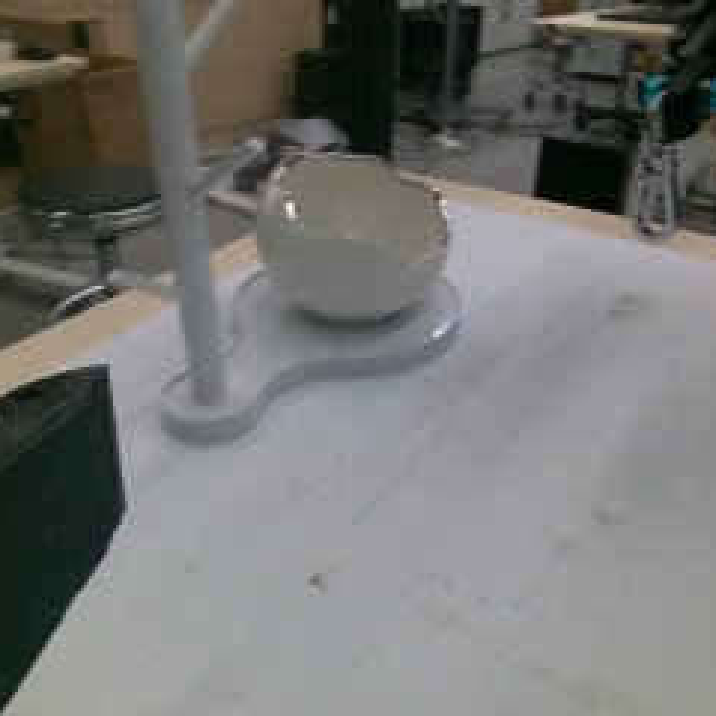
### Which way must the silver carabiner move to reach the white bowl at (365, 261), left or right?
left

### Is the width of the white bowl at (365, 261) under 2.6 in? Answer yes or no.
no

